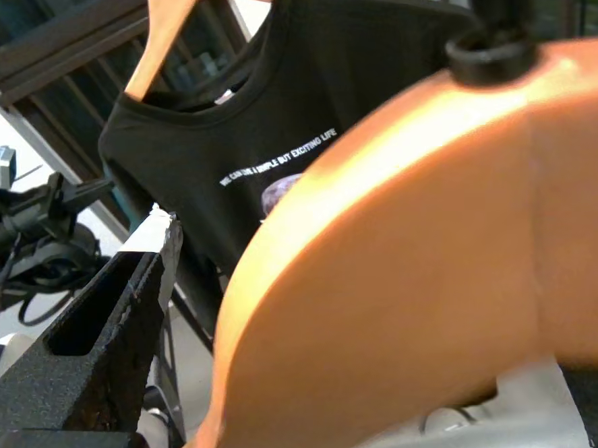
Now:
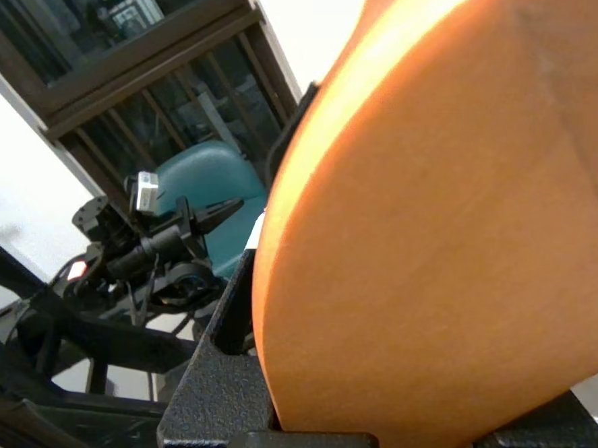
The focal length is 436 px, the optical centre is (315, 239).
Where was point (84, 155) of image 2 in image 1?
[41, 122]
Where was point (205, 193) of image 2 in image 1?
hidden
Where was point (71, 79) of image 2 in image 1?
[25, 43]
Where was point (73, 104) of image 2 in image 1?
[27, 69]
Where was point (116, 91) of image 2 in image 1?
[71, 57]
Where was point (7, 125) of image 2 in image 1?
out of view
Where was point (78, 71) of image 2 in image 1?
[32, 34]
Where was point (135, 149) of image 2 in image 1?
[93, 117]
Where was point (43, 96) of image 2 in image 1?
out of view
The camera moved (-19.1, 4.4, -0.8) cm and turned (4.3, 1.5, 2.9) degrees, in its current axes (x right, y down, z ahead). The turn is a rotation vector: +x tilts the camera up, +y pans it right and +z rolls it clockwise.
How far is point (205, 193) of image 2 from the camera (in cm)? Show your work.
Match in image 1: hidden, so can't triangulate
Depth by eye ~ 150.5 cm
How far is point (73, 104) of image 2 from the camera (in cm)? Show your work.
Match in image 1: (27, 69)
Lens distortion: small
Corrected for the turn = (27, 69) rotated by (-4.3, -1.5, -2.9) degrees = (10, 118)
Parallax in x = 10 - 73 = -63 px
Pixels from centre = 10 - 315 = -305 px
Depth = (focal length * move right - pixels from centre * move ahead) / parallax = (436 * (-19.1) - (-305) * (-0.8)) / (-63) = (-8327.6 - 244) / (-63) = -8571.6 / (-63) = 136.1 cm
